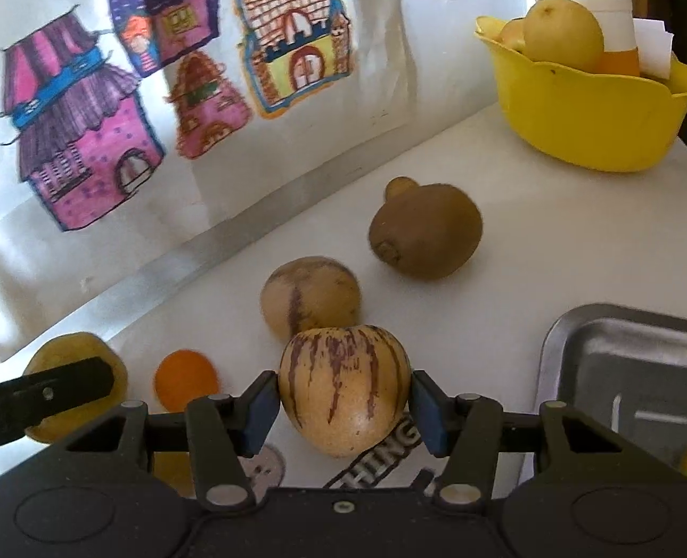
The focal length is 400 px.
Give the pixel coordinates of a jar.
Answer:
[601,8]

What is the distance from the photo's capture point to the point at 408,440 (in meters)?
0.16

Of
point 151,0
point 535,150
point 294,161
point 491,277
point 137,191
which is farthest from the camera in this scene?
point 535,150

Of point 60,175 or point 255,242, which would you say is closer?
point 60,175

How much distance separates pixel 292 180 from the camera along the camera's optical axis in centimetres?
26.6

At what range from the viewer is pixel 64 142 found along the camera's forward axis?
15.9cm

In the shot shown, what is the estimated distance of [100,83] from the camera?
0.16 m

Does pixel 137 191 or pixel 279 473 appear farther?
pixel 137 191

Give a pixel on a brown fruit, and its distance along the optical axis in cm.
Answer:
(425, 232), 20.1 cm

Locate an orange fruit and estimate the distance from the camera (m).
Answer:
(187, 378), 0.176 m

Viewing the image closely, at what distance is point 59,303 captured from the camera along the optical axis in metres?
0.18

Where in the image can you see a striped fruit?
(344,389)

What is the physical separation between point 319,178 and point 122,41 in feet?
0.56

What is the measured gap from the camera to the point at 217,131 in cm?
21.2

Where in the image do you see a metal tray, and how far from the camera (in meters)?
(660, 344), 0.158 meters

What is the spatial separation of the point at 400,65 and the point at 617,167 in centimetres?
19.3

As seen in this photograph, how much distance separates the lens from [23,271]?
0.550ft

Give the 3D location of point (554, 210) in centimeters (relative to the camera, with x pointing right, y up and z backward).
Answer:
(15.0, 5.0, -25.3)

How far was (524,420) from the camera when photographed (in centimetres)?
8.6

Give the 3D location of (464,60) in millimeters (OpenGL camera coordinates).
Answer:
(113, 205, -322)

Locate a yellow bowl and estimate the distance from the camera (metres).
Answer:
[590, 109], 0.219 metres

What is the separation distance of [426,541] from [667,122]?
12.73 inches

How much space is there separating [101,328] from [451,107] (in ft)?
1.13
